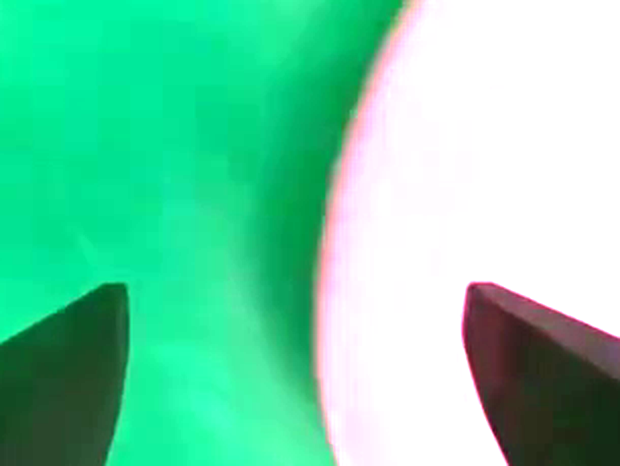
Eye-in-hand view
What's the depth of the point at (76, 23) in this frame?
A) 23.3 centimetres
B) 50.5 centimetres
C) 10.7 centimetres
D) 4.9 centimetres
C
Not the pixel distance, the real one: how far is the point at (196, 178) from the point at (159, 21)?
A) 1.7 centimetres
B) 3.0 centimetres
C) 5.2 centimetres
B
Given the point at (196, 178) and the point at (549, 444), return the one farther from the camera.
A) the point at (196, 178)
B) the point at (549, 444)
A
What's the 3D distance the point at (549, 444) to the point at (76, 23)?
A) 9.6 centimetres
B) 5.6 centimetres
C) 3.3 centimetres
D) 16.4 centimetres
A
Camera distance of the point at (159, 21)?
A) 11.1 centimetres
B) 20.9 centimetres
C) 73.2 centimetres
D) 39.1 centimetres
A
